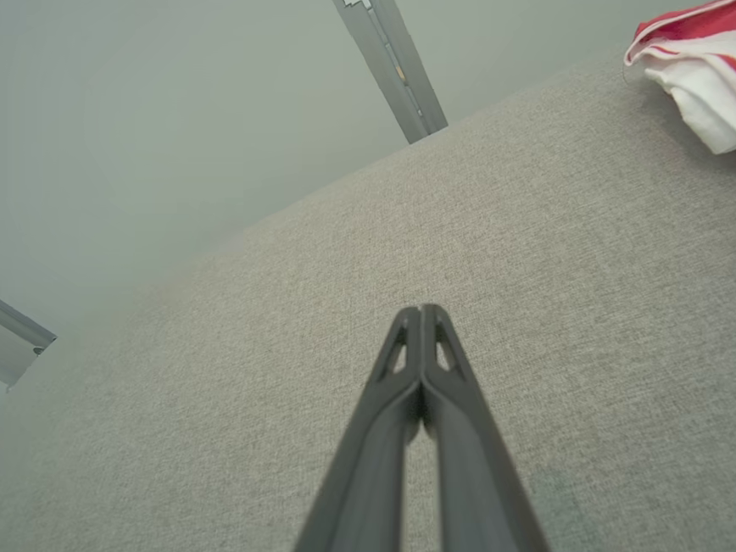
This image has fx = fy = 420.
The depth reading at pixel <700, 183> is 0.191 m.
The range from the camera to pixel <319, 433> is 0.212 m.
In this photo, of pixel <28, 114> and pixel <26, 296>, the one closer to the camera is pixel <28, 114>.
